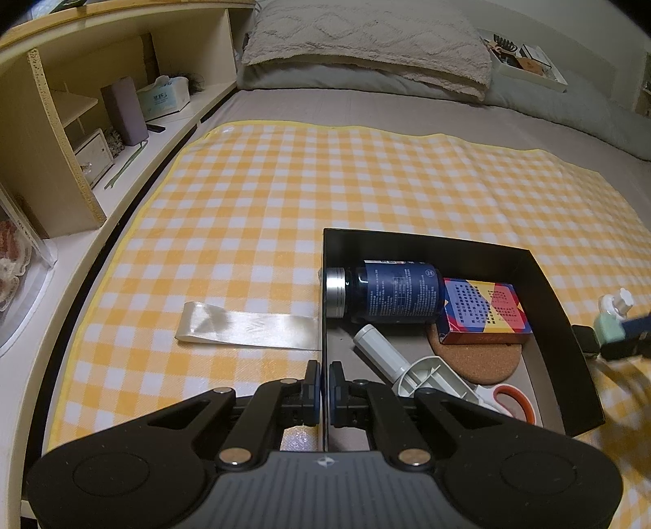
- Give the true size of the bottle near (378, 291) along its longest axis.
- 3.5 inches.
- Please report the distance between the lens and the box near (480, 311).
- 9.3 inches.
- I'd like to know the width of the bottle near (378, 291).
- 1.9 inches.
